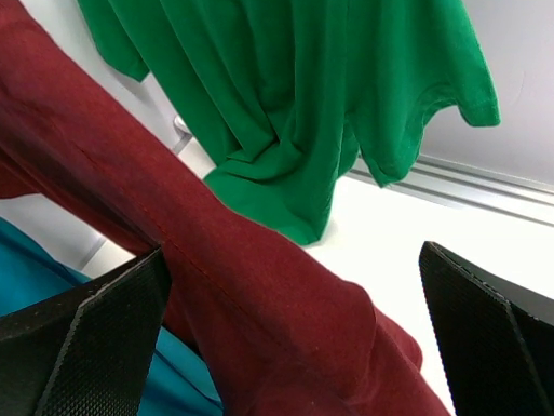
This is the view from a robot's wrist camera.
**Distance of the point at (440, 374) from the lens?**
The distance from the camera to the point at (440, 374) is 424 mm.

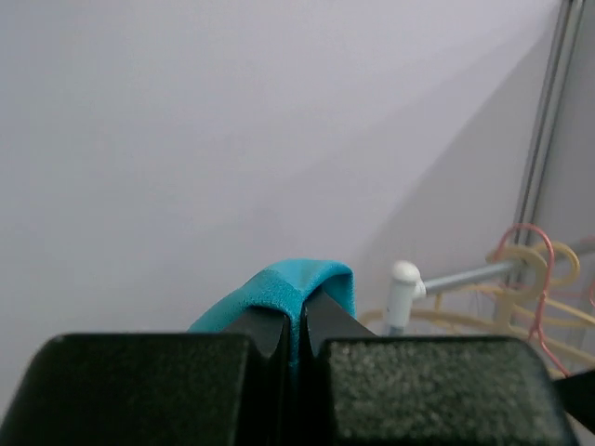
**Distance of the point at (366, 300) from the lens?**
The distance from the camera to the point at (366, 300) is 726 mm.

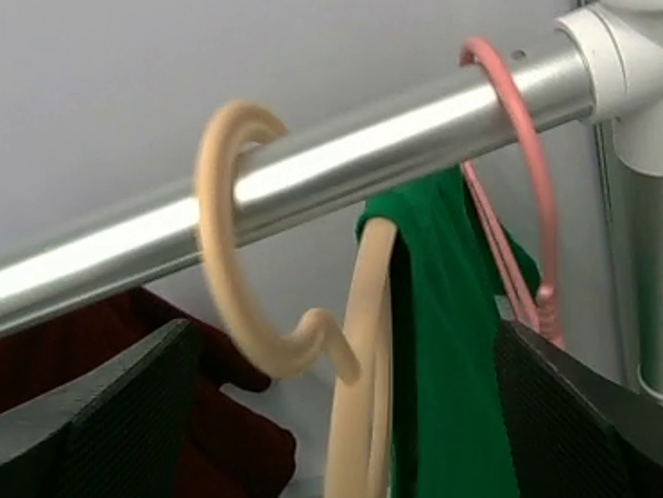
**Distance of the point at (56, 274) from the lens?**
The distance from the camera to the point at (56, 274) is 159 mm.

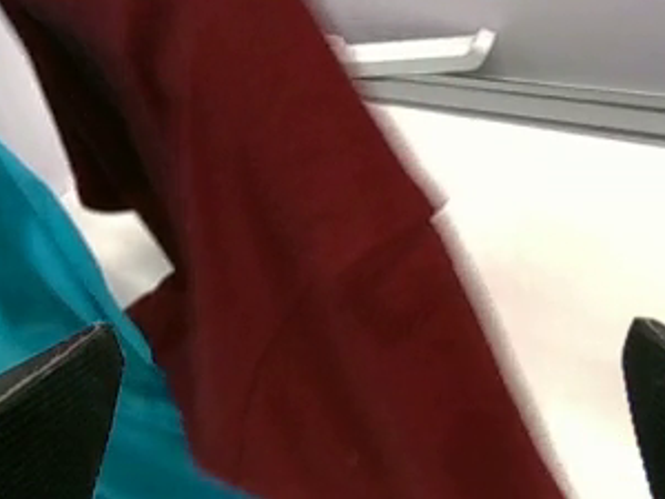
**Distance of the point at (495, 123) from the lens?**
The distance from the camera to the point at (495, 123) is 694 mm.

